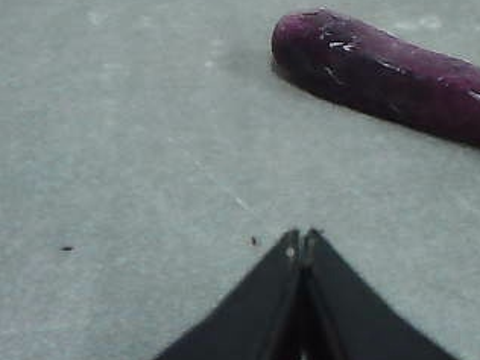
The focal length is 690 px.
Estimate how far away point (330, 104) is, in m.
0.357
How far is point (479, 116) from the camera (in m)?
0.316
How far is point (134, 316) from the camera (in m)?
0.242
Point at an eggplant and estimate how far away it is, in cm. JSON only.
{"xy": [413, 82], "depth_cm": 32.8}
